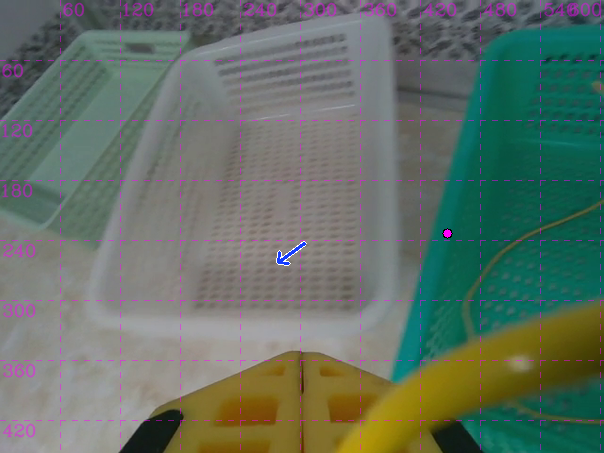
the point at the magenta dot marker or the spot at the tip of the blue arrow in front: point at the magenta dot marker
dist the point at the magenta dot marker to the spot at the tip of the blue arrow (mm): 190
